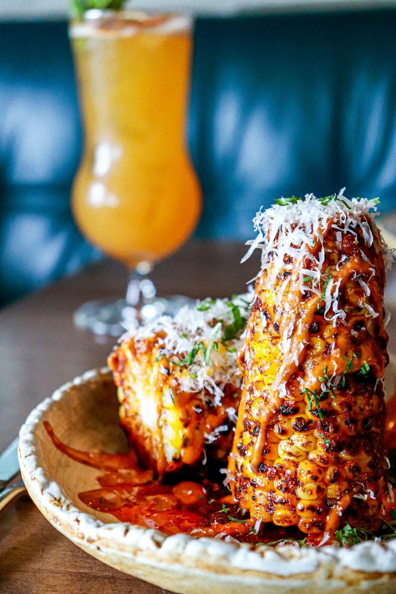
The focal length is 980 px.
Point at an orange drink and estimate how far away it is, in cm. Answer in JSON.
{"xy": [134, 135], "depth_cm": 55.5}
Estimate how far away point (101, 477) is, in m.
0.322
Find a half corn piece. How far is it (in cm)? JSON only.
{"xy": [183, 383], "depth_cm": 32.1}
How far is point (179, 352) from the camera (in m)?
0.328
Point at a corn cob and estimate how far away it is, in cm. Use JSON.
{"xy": [314, 371], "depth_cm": 28.4}
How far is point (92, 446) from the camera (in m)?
0.339
